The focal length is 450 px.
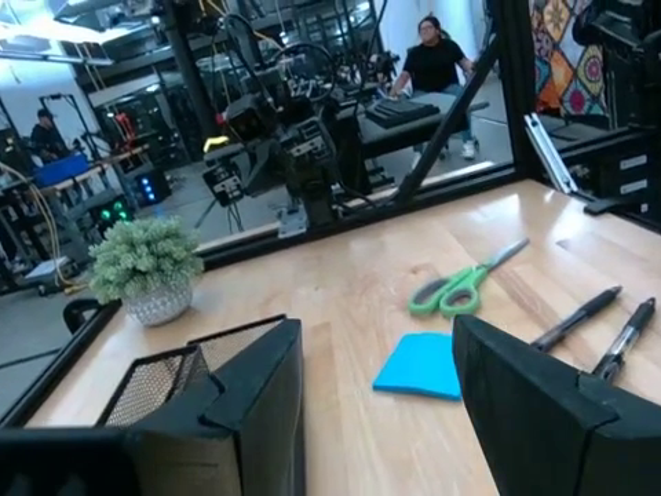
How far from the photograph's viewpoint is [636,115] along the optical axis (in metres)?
0.78

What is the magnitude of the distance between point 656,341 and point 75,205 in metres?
5.46

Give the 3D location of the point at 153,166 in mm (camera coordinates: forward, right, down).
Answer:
(5261, -2081, -963)

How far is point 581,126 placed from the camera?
411.4 cm

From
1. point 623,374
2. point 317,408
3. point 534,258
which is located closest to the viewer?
point 623,374

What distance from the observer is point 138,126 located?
510.3 cm

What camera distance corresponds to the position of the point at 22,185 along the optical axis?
410.3 centimetres

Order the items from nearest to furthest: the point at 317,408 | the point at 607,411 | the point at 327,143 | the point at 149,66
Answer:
the point at 607,411 → the point at 317,408 → the point at 327,143 → the point at 149,66

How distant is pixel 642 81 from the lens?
73.0cm

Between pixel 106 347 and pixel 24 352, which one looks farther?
pixel 24 352

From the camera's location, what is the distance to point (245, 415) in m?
0.06

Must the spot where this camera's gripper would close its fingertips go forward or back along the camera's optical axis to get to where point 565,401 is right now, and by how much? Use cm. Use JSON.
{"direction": "back", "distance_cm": 4.6}

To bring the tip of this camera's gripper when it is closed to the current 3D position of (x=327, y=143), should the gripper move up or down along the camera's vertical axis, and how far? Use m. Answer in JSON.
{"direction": "up", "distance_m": 0.152}

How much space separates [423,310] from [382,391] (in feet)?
0.38

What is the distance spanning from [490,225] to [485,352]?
1.898ft

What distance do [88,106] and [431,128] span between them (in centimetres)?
492.5

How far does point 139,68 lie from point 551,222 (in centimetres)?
539.7

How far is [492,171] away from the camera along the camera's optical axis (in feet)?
2.63

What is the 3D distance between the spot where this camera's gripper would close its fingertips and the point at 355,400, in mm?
285

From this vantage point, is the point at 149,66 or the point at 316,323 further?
the point at 149,66

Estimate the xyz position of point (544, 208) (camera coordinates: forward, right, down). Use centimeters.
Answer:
(62.6, 30.3, -5.5)

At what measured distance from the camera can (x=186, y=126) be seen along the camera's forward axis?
5.20 m

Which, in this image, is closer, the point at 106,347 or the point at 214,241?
the point at 106,347

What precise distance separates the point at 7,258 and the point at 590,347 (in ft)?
17.63

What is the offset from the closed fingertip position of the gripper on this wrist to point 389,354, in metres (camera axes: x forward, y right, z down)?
(0.310, 0.044, 0.080)

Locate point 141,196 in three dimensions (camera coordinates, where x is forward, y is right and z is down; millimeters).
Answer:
(5235, -2216, -604)

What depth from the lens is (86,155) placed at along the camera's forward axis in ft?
16.15
